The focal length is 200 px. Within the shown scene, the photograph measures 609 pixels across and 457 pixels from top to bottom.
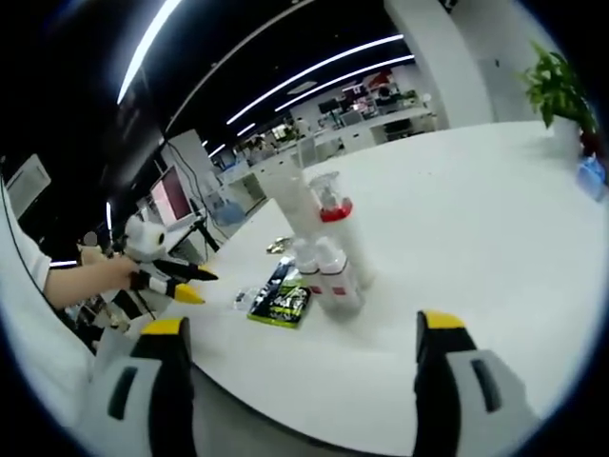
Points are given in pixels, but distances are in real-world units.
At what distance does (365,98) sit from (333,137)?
2.538 m

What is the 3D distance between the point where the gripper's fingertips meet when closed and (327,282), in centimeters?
9.7

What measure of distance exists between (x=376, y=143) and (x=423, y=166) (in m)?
1.857

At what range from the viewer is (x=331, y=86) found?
4248mm

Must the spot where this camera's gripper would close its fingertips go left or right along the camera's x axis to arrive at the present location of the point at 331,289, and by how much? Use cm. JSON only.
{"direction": "right", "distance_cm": 2.3}

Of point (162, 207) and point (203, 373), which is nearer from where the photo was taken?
point (203, 373)

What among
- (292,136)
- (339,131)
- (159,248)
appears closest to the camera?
(159,248)

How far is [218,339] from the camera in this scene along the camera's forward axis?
0.986 feet

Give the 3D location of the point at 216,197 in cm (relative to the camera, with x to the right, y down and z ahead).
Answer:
(-173.3, -60.4, 372.8)

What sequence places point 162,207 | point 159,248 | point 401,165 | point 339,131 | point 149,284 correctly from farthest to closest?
point 339,131
point 162,207
point 401,165
point 159,248
point 149,284

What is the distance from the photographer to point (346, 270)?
0.708 ft

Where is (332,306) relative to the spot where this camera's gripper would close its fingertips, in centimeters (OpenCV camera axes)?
(2.8, 4.9, 12.1)

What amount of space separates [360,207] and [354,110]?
378.5 cm

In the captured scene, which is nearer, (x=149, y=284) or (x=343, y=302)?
(x=343, y=302)

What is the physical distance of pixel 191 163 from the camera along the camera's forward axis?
3905 mm

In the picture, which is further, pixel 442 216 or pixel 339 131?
pixel 339 131

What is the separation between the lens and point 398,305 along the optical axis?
0.722 feet

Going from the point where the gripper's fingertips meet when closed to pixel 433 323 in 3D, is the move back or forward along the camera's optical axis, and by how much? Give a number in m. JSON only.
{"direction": "back", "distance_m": 0.051}

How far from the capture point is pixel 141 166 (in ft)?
1.793

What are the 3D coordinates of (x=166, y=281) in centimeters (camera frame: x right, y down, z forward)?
(-22.4, 8.8, 26.3)

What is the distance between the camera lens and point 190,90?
248.6 centimetres

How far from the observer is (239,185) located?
3727mm

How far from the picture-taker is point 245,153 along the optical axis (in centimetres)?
476.4

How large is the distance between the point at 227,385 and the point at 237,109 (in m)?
5.365

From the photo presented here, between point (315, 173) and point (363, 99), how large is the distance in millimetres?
4137

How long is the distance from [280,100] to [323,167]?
472.2 centimetres

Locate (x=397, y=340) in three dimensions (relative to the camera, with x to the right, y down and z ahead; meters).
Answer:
(0.106, 0.127, 0.180)
